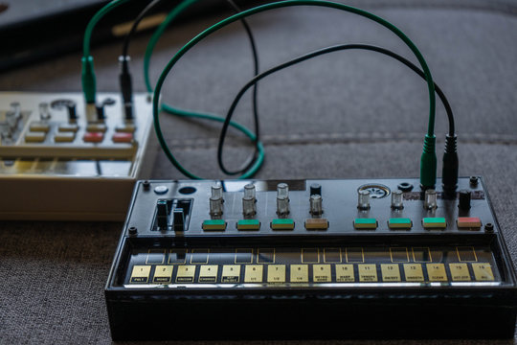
The green cable plug seen at [428, 163] is approximately 0.4 inches in width.
